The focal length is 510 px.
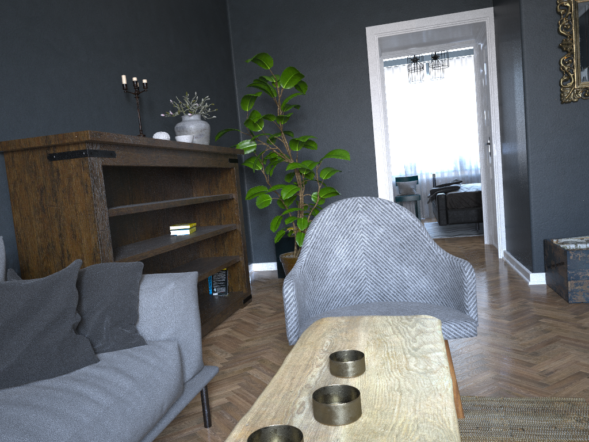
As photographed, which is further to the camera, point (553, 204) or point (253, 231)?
point (253, 231)

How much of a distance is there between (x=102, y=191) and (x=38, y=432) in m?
1.21

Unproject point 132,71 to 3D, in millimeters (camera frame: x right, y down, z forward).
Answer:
(-1042, -1013, 3281)

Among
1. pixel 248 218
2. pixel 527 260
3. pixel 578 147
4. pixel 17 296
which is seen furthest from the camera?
pixel 248 218

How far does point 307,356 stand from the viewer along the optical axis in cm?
101

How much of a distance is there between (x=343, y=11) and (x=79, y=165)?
142 inches

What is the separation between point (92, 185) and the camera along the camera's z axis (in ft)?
6.89

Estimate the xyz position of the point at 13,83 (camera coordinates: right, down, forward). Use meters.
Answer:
(-1.26, -0.65, 2.28)

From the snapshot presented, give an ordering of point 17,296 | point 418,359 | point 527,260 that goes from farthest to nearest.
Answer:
point 527,260 → point 17,296 → point 418,359

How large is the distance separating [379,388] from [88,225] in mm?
1653

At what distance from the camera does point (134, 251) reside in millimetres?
2587

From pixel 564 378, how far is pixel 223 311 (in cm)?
205

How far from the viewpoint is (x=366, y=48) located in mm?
4875

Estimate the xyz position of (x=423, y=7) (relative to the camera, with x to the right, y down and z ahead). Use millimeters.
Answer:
(1190, -2048, 4720)

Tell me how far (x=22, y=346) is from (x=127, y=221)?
68.8 inches

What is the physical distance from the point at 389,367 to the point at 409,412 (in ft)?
0.59

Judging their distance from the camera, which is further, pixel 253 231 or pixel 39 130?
pixel 253 231

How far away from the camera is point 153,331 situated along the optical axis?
1.76 m

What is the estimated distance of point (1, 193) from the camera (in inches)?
85.5

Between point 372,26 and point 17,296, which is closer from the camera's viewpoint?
point 17,296

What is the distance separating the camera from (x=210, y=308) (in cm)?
346

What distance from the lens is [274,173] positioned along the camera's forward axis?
5215mm

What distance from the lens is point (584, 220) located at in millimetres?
3578
